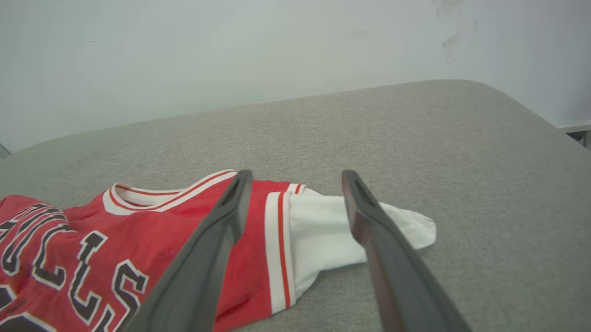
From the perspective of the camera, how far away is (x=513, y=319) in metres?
0.141

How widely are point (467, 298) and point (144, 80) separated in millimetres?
751

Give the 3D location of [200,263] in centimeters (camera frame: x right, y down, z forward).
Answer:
(-2.7, 2.9, 6.5)

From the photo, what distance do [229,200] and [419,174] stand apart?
22.0 centimetres

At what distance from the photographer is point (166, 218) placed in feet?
0.560

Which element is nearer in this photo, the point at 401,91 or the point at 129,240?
the point at 129,240

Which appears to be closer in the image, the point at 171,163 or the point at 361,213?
the point at 361,213

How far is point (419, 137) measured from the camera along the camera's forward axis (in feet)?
0.933

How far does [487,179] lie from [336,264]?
0.183 meters

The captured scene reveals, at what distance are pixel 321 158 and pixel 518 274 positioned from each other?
7.86 inches

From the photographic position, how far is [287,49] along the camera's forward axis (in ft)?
1.772

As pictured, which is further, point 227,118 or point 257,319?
point 227,118

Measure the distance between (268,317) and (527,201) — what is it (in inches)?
9.94

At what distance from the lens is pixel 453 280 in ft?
0.539

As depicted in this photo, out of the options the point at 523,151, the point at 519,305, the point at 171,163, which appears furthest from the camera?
the point at 171,163

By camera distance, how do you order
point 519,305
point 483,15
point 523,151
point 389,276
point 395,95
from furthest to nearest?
point 483,15
point 395,95
point 523,151
point 519,305
point 389,276

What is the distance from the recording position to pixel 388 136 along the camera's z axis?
29.3 cm

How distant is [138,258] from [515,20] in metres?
0.812

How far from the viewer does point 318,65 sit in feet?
1.845

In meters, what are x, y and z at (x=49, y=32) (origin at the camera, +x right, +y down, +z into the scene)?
(-0.606, -0.323, 0.516)

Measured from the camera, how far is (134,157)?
351 millimetres

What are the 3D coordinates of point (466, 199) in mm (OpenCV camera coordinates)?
(164, 35, 210)

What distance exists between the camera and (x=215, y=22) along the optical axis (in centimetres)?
50.5
